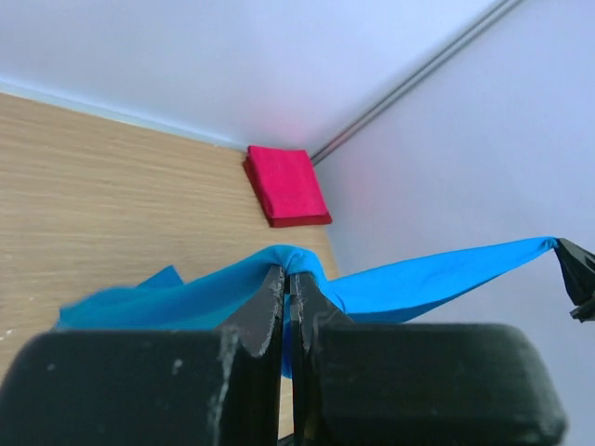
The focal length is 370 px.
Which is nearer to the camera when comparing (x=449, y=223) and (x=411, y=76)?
(x=449, y=223)

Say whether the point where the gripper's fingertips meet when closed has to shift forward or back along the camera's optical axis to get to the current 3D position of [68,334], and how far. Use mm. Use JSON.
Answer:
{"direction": "back", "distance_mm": 115}

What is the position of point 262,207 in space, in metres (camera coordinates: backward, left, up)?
(-0.964, 0.094, 0.046)

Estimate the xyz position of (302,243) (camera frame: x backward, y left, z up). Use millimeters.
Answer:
(-1006, -12, -52)

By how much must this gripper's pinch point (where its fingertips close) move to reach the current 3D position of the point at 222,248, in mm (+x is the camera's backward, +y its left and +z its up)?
(-667, 166, -34)

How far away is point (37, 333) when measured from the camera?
0.52 m

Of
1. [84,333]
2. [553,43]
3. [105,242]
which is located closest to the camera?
[84,333]

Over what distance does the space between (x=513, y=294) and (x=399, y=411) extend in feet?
3.00

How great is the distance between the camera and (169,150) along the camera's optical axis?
2.765 ft

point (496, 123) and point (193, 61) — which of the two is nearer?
point (193, 61)

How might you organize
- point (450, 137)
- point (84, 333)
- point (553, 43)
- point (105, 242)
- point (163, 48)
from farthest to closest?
1. point (450, 137)
2. point (553, 43)
3. point (163, 48)
4. point (105, 242)
5. point (84, 333)

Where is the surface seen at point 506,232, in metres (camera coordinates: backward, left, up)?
(-0.819, -0.470, -0.017)

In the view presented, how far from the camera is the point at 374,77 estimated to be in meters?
0.95

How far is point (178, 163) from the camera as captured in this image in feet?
2.76

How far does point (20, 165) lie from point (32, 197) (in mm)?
62

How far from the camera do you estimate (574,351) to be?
72.2 cm

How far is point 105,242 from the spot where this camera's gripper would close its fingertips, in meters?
0.60

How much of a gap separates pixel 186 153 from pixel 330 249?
48.3 centimetres

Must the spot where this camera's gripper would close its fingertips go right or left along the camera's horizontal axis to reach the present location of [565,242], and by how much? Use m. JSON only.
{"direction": "right", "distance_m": 0.362}

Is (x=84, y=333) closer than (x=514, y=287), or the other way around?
(x=84, y=333)

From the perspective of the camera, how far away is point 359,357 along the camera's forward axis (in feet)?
0.11

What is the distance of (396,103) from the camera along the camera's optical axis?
1031 mm

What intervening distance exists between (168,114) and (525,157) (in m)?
0.82

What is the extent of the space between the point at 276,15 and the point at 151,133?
37.6 centimetres

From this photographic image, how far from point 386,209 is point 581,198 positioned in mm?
447

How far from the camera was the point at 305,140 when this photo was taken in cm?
112.7

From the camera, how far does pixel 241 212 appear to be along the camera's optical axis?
907 mm
